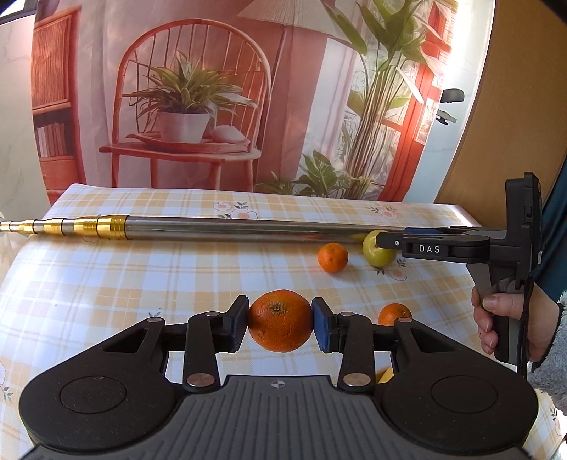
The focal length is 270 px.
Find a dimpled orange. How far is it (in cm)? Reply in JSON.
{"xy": [280, 320], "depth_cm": 12.5}
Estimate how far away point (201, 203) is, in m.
0.388
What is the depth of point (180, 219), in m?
0.303
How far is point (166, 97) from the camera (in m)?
0.555
